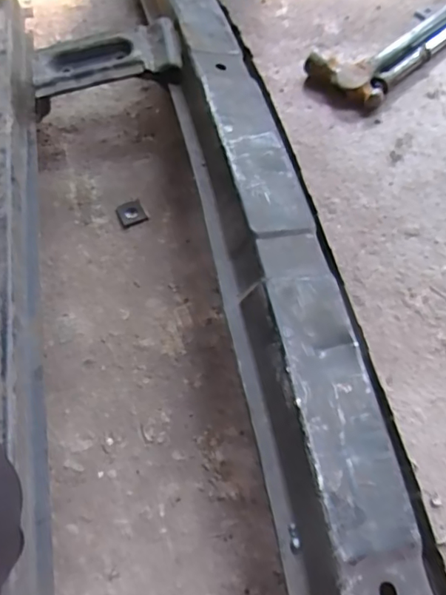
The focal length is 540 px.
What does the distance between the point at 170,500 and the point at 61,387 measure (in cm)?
16.5

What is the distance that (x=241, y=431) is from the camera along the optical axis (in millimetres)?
538

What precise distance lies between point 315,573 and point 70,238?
46.1 cm

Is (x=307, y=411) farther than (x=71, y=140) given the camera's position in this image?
No

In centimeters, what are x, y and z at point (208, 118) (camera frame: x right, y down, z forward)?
(-1.5, -19.5, 58.7)

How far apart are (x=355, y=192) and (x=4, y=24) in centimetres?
53.3

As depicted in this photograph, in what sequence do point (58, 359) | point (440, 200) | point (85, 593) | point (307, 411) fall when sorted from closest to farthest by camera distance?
1. point (307, 411)
2. point (85, 593)
3. point (58, 359)
4. point (440, 200)

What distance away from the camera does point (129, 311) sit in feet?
2.00

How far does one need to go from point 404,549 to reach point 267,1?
84.5cm

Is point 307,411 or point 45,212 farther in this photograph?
point 45,212

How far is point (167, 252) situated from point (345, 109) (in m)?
0.33

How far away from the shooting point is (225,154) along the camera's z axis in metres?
0.56

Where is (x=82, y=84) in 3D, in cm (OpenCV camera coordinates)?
(-17.0, -25.6, 64.7)

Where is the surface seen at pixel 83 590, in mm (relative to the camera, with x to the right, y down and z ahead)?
(-125, 261, 481)

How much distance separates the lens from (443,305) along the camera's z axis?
60.2cm

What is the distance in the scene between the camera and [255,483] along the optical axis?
515 millimetres

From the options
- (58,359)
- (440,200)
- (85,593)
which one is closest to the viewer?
(85,593)

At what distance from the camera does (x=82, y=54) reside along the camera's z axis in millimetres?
669

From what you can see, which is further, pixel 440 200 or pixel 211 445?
pixel 440 200

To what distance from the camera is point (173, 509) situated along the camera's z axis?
20.09 inches

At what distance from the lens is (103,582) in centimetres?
48.4

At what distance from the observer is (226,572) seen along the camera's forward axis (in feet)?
1.56

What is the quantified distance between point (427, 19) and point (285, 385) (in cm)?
69.0
